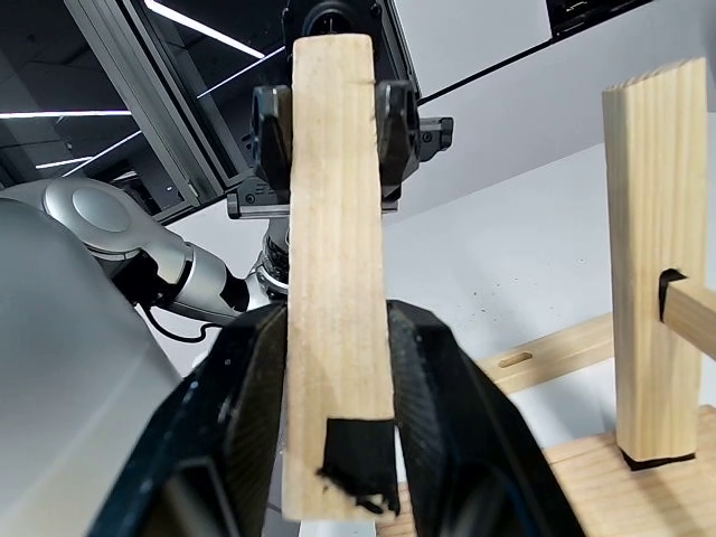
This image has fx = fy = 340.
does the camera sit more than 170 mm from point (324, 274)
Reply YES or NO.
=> NO
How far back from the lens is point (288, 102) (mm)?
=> ~117 mm
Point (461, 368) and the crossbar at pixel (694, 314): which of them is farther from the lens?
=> the crossbar at pixel (694, 314)
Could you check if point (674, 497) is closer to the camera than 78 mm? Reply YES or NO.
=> NO
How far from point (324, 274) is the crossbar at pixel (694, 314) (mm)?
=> ~171 mm
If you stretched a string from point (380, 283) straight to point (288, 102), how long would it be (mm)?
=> ~72 mm
